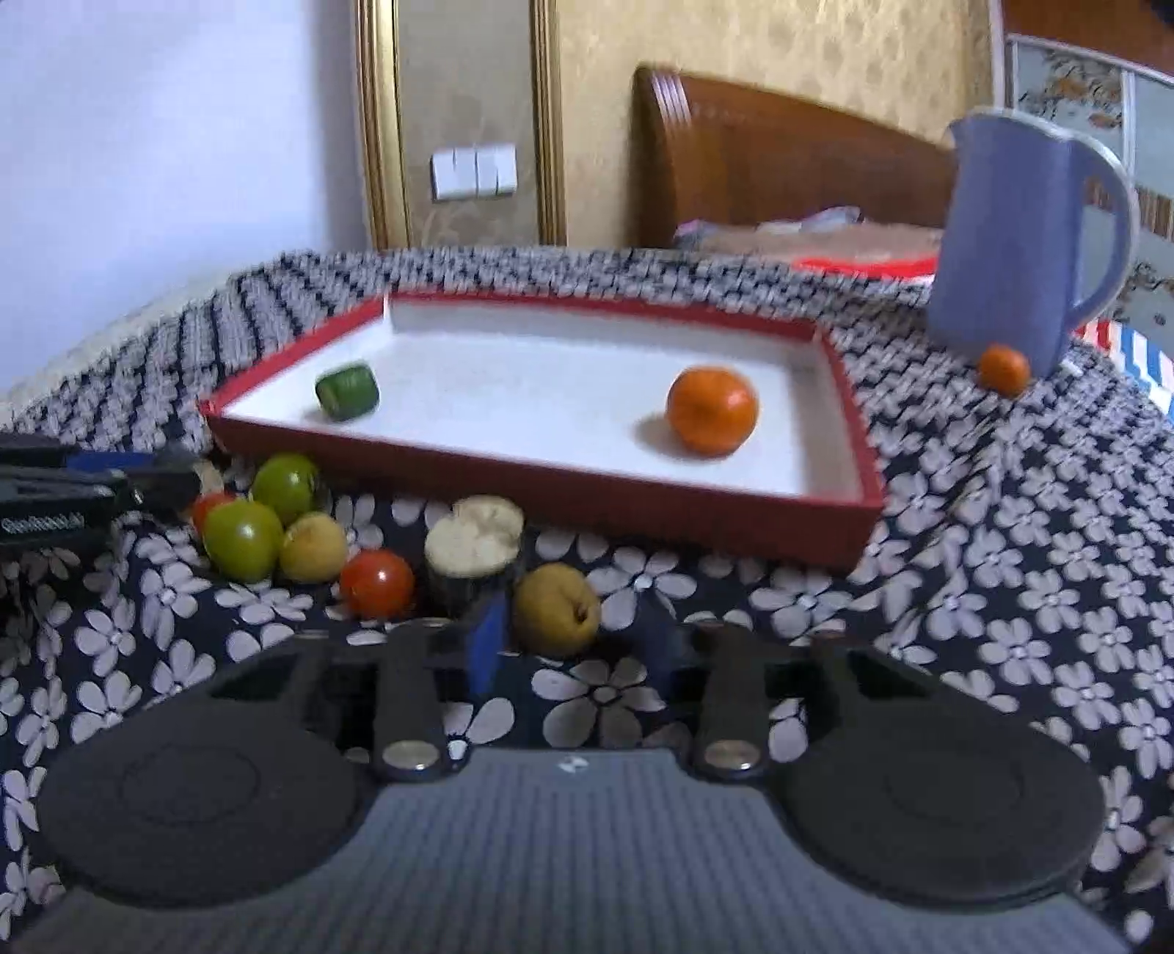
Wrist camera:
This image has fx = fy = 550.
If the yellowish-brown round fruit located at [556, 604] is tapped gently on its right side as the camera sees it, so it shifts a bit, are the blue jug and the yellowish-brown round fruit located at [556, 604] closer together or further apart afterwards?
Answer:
Further apart.
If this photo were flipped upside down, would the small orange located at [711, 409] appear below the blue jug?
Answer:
No.
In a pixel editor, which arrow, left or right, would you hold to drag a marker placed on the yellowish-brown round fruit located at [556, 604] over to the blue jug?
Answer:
Right.
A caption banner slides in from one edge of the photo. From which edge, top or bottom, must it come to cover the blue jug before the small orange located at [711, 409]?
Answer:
Top.
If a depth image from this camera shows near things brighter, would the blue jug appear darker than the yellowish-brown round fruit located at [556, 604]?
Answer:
Yes.
